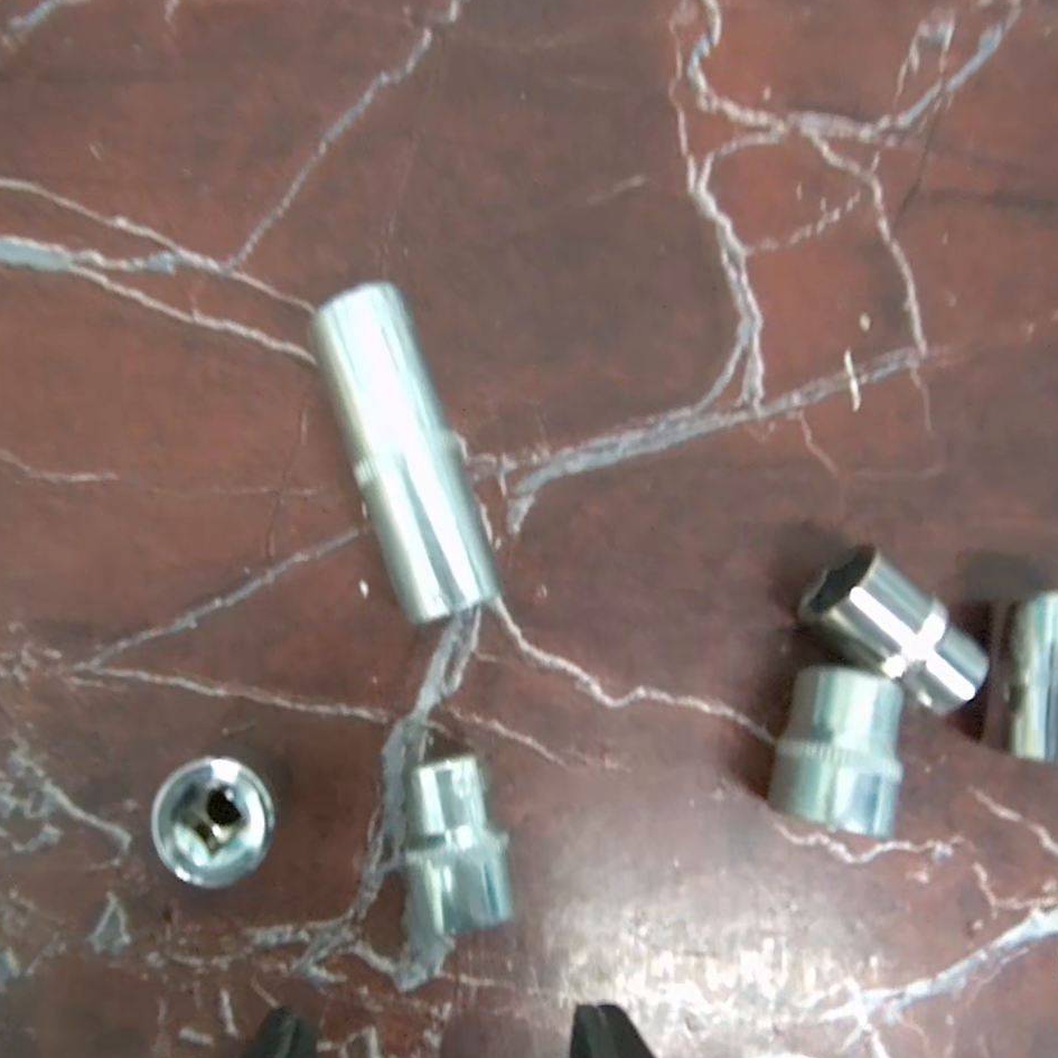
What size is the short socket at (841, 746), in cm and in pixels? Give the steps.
Real size ≈ 2.3 cm
Opposite edges: (827, 826), (856, 669)
Size in pixels = sqrt((856 - 827)^2 + (826 - 669)^2) = 160 px
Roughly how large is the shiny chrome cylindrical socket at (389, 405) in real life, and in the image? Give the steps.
Real size ≈ 4.8 cm
Opposite edges: (350, 290), (460, 611)
Size in pixels = sqrt((460 - 350)^2 + (611 - 290)^2) = 339 px
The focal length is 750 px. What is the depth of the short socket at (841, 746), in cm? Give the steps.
Distance = focal length * real size / size in pixels = 750 * 2.3 / 160 = 10.8 cm
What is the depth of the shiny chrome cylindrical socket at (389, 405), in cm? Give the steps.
Distance = focal length * real size / size in pixels = 750 * 4.8 / 339 = 10.6 cm
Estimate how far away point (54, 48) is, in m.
0.12
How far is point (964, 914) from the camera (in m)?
0.13
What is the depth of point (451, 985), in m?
0.13
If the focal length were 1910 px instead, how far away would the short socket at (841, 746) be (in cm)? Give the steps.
Distance = focal length * real size / size in pixels = 1910 * 2.3 / 160 = 27.5 cm
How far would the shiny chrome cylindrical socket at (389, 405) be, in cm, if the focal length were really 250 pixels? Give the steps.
Distance = focal length * real size / size in pixels = 250 * 4.8 / 339 = 3.5 cm
